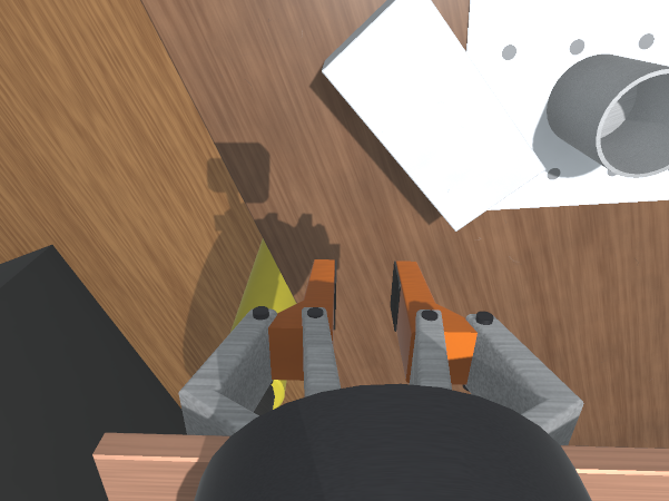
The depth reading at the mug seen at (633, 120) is 38.0 cm.
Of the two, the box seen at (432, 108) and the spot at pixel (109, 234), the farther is the spot at pixel (109, 234).
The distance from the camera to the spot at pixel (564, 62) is 37.3 cm.
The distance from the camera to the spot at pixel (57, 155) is 108.7 cm.
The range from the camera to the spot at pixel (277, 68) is 38.1 cm.
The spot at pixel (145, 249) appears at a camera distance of 121.5 cm.
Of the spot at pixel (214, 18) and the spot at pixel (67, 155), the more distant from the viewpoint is the spot at pixel (67, 155).
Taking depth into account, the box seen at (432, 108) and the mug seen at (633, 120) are 19.0 cm apart.
